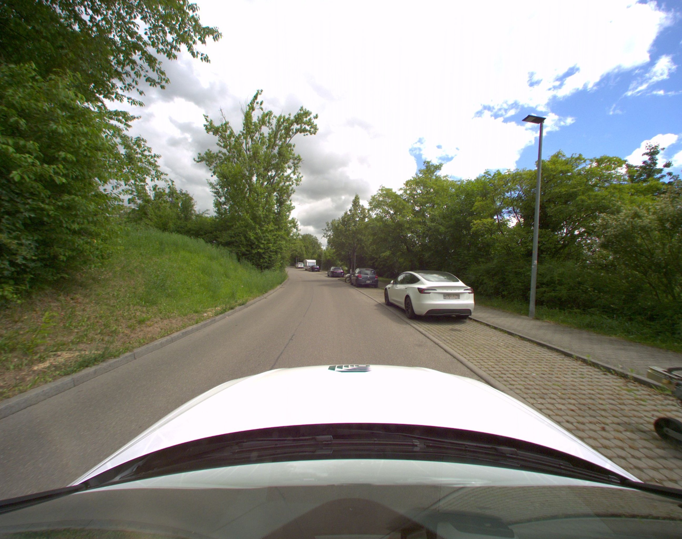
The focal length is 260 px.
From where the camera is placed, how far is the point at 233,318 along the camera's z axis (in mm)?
8183

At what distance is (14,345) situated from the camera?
347 centimetres

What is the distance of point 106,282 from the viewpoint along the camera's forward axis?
6.50 metres

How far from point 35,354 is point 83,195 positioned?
2854mm

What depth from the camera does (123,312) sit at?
18.3 feet

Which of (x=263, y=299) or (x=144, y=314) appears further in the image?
(x=263, y=299)

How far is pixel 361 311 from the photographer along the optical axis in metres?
9.11

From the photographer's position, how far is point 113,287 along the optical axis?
21.6 feet

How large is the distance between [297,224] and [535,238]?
73.9 ft

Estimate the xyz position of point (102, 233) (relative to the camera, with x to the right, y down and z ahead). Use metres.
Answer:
(-5.25, -0.74, 5.51)

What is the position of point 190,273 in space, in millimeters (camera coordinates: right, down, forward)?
(-6690, 230, 10995)

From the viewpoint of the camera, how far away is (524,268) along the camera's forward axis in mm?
9245

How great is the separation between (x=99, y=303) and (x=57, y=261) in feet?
3.57

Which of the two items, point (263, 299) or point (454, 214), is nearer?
point (263, 299)

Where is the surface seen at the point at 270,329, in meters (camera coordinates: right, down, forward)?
(-1.95, 1.56, 6.59)

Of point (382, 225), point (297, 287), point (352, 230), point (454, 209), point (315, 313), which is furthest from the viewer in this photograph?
point (352, 230)

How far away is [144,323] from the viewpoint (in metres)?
5.56

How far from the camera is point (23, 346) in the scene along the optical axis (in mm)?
3539

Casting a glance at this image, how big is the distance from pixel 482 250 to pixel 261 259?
54.0ft

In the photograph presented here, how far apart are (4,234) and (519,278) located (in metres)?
12.3

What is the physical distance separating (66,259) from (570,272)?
12.6 meters

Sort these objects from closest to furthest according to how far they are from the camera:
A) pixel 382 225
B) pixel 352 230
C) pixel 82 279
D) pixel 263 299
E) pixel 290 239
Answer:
1. pixel 82 279
2. pixel 263 299
3. pixel 382 225
4. pixel 352 230
5. pixel 290 239

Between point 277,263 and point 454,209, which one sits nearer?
point 454,209
